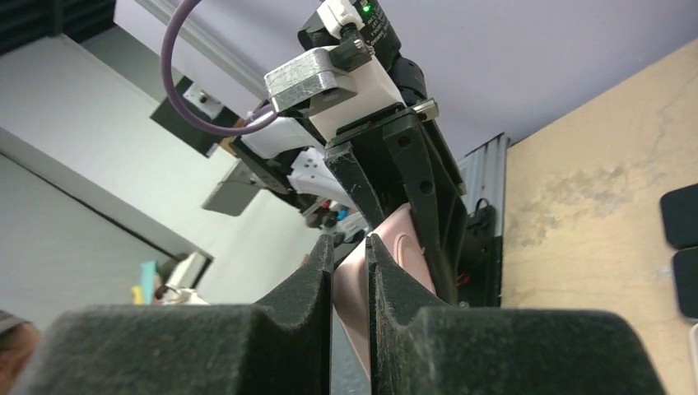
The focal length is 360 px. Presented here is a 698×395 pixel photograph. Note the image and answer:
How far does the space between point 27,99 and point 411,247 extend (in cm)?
316.4

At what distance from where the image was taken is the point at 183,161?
2.83 meters

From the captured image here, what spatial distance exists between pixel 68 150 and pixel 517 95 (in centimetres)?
285.2

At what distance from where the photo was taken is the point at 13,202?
231.5 cm

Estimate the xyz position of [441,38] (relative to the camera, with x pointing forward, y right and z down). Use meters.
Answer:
(0.608, 0.147, -0.283)

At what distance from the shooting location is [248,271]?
283.9 cm

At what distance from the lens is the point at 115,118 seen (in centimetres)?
264.0

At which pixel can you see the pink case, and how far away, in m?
(405,242), 0.213 m

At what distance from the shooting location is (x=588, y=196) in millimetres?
457

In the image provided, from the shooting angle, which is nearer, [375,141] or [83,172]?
[375,141]

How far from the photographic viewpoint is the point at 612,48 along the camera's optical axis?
538 millimetres

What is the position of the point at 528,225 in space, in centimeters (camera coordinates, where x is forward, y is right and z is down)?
(51.3, 24.9, 3.1)

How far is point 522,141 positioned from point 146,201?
2656 mm

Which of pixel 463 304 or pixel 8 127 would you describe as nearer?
pixel 463 304

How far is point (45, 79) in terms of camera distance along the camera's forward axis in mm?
2459

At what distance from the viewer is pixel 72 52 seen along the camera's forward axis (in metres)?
2.63

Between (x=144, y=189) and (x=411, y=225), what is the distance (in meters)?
2.85

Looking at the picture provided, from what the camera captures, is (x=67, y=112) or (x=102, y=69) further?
(x=102, y=69)
